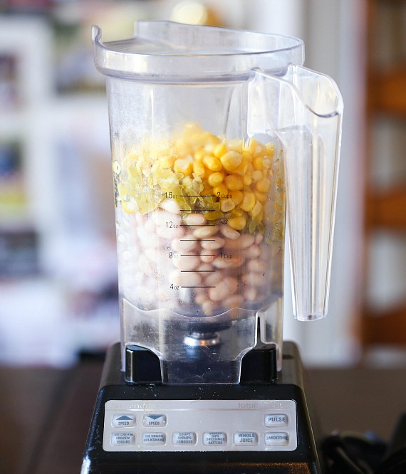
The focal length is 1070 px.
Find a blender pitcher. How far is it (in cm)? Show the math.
Pixel: (218, 192)
Edge pixels: (215, 30), (218, 380)
Span in pixels = √((218 − 215)² + (380 − 30)²) = 350 px
True span ≈ 21.4 cm
Depth = focal length × true span ÷ span in pixels = 1070 × 21.4 ÷ 350 = 65.4 cm
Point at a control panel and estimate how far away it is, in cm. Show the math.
Pixel: (199, 426)
Edge pixels: (104, 426), (296, 423)
Span in pixels = √((296 − 104)² + (426 − 423)²) = 192 px
True span ≈ 11.6 cm
Depth = focal length × true span ÷ span in pixels = 1070 × 11.6 ÷ 192 = 64.6 cm
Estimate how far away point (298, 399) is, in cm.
66.0
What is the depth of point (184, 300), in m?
0.663
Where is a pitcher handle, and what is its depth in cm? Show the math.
Pixel: (305, 172)
Edge pixels: (293, 65), (318, 317)
Span in pixels = √((318 − 293)² + (317 − 65)²) = 253 px
True span ≈ 15.1 cm
Depth = focal length × true span ÷ span in pixels = 1070 × 15.1 ÷ 253 = 63.9 cm
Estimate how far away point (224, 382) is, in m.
0.675
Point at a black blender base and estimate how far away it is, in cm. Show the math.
Pixel: (201, 421)
Edge pixels: (92, 421), (310, 419)
Span in pixels = √((310 − 92)² + (421 − 419)²) = 218 px
True span ≈ 13.1 cm
Depth = focal length × true span ÷ span in pixels = 1070 × 13.1 ÷ 218 = 64.3 cm
